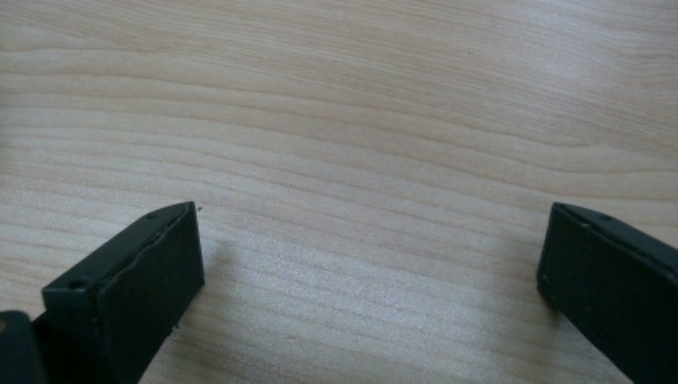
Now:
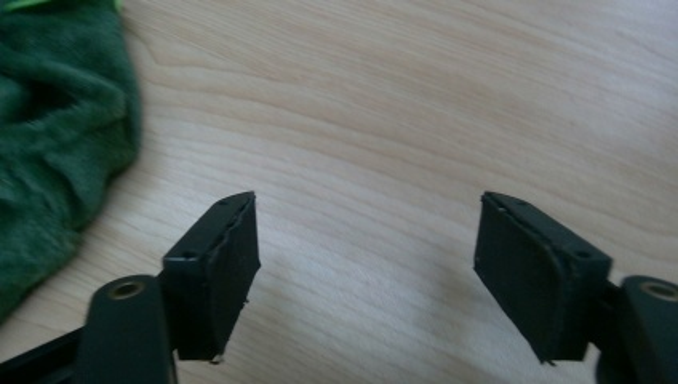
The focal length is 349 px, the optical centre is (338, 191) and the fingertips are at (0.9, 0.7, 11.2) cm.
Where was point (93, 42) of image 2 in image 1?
out of view
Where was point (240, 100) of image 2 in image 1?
[104, 76]
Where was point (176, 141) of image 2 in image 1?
[25, 130]
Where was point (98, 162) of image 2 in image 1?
out of view
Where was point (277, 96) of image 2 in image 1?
[148, 68]
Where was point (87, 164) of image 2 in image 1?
out of view
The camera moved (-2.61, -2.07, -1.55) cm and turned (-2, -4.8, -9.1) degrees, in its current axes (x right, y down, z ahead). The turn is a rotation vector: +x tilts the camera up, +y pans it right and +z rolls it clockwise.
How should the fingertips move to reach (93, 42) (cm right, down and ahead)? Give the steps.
Same point in image 1: out of view, so can't triangulate
Depth by eye ~ 14.8 cm
Right of the camera = (x - centre x) * depth / focal length = (93 - 338) * 14.8 / 349 = -10.4 cm
Down from the camera = (y - centre y) * depth / focal length = (42 - 191) * 14.8 / 349 = -6.3 cm
From the fingertips = (right, down, depth) - fingertips = (-10.4, -6.3, 14.8) - (0.9, 0.7, 11.2) = (-11.3, -7.0, 3.6) cm
Between the fingers? no
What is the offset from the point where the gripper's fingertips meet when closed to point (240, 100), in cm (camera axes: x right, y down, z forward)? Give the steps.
Same point in image 1: (104, 76)
Lens distortion: small
Without the rotation = (104, 76) rotated by (2, 4.8, 9.1) degrees = (162, 36)
Disparity in x = 162 - 240 = -78 px
Pixels from centre = 162 - 338 = -176 px
Depth = (focal length * move right - pixels from centre * move ahead) / disparity = (349 * (-2.61) - (-176) * (-1.55)) / (-78) = (-910.89 - 272.8) / (-78) = -1183.69 / (-78) = 15.2 cm
Right of the camera = (x - centre x) * depth / focal length = (240 - 338) * 15.2 / 349 = -4.3 cm
Down from the camera = (y - centre y) * depth / focal length = (100 - 191) * 15.2 / 349 = -4.0 cm
From the fingertips = (right, down, depth) - fingertips = (-4.3, -4.0, 15.2) - (0.9, 0.7, 11.2) = (-5.2, -4.7, 4.0) cm
Between the fingers? no
